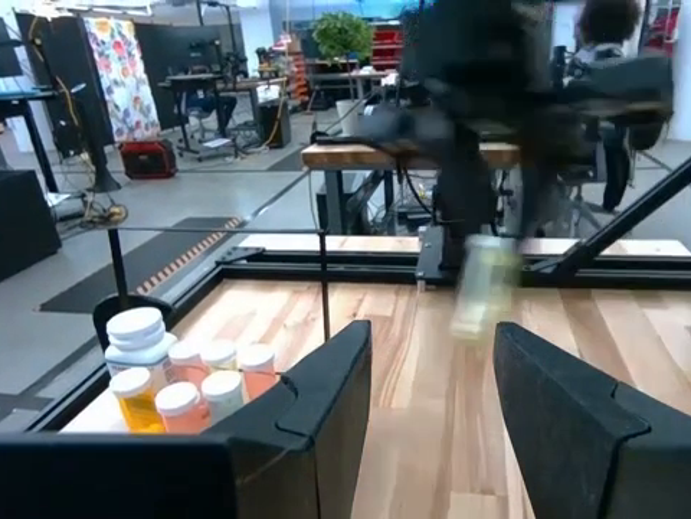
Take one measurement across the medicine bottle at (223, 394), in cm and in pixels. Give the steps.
Physical size ≈ 2.4 cm
Edges: (206, 400), (241, 389)
Size in pixels = √((241 − 206)² + (400 − 389)²) = 37 px
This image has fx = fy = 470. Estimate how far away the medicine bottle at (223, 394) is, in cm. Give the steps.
Distance = focal length × physical size / size in pixels = 470 × 2.4 / 37 = 30.5 cm
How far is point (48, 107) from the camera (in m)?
3.710
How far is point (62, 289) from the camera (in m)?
2.618
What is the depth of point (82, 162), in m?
4.066
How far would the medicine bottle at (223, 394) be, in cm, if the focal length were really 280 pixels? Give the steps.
Distance = focal length × physical size / size in pixels = 280 × 2.4 / 37 = 18.2 cm
